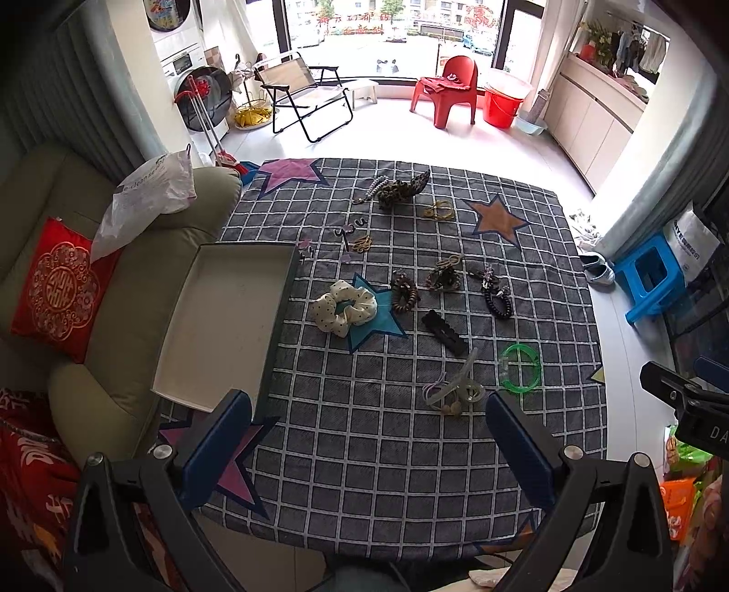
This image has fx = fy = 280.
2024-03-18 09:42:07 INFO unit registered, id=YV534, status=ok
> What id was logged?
YV534
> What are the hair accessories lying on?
A dark checked cloth with stars
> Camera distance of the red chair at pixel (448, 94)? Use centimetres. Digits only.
144.4
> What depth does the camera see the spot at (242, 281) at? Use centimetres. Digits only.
46.3
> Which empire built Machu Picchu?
The Inca Empire
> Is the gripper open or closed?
Open
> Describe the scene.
Hair ties, clips and a green ring are spread over a checked cloth, next to an empty shallow tray. A sofa with a red cushion is on the left. Behind, a bright balcony area holds a folding chair, a red plastic chair and a washing machine.
